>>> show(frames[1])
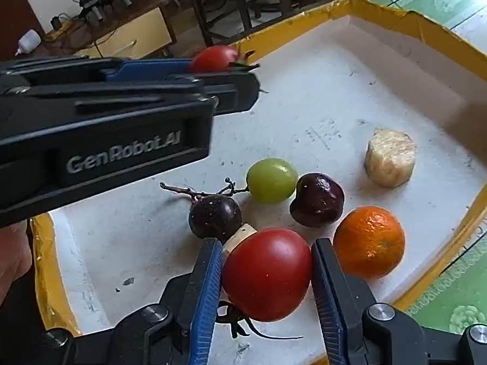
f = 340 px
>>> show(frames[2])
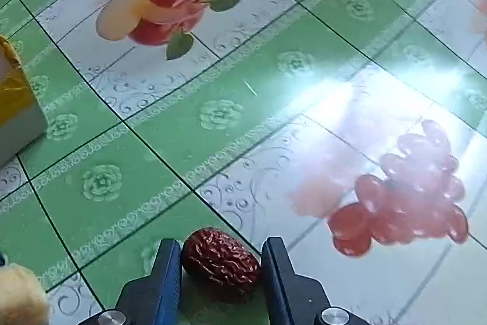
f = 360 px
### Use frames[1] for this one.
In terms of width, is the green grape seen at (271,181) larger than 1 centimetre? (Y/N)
Y

